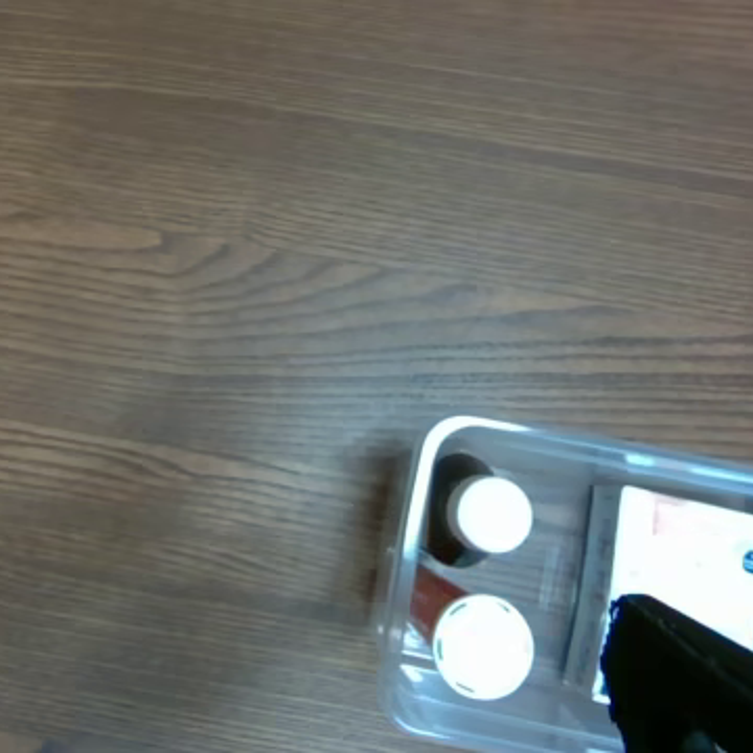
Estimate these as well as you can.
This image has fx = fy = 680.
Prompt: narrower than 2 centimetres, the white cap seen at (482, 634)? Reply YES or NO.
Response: NO.

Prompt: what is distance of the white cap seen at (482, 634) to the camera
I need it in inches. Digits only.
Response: 9.1

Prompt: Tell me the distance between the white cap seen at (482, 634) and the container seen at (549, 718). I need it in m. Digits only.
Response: 0.158

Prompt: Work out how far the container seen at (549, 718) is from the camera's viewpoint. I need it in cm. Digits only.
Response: 34.4

